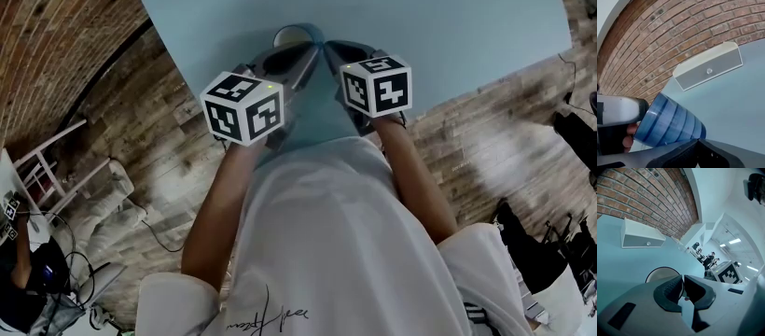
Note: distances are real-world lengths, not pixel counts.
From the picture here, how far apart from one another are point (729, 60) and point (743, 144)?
24.4cm

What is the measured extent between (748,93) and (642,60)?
76.3 centimetres

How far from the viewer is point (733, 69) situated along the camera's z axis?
0.827 feet

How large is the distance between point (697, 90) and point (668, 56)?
17.62 inches

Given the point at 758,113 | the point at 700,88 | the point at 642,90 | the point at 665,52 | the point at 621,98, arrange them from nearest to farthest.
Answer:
the point at 621,98
the point at 758,113
the point at 700,88
the point at 665,52
the point at 642,90

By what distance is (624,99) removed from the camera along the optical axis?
0.069 metres

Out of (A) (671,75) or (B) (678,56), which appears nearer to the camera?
(B) (678,56)

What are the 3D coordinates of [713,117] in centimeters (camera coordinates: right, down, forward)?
(6.5, 6.8, 14.9)

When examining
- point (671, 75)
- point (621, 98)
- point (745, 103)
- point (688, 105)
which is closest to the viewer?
point (621, 98)

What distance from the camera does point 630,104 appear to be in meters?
0.070

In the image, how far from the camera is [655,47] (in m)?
0.621

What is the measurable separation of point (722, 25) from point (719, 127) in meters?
0.577

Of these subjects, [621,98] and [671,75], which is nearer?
[621,98]

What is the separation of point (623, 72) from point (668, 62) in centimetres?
51.9

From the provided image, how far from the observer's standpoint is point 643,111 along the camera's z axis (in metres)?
0.079

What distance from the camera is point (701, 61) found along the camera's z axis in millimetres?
270

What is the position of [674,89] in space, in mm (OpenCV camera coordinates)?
(-31, 28, 408)

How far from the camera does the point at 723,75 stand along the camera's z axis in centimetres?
25.6

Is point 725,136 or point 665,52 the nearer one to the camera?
point 725,136

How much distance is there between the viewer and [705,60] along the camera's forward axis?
26.3cm

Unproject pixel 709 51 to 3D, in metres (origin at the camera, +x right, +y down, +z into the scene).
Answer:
(0.115, -0.143, 0.335)

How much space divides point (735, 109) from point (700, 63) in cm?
18.4

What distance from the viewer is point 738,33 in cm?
42.5
